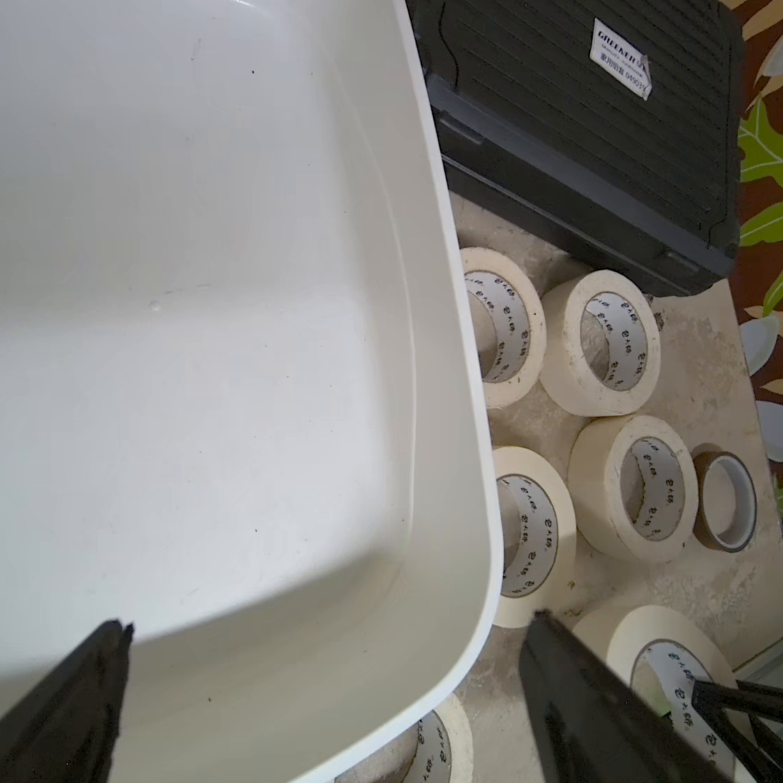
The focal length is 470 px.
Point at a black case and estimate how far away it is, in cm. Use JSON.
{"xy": [613, 171], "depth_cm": 36.4}
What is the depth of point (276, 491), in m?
0.307
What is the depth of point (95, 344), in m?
0.278
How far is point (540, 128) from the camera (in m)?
0.338
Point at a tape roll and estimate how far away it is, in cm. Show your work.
Position in the image: (603, 295)
Edges: (599, 416), (602, 271)
Size in pixels = sqrt((602 - 599)^2 + (416 - 271)^2) = 145 px
Actual size: about 11.7 cm
Depth = focal length * actual size / size in pixels = 470 * 11.7 / 145 = 37.9 cm
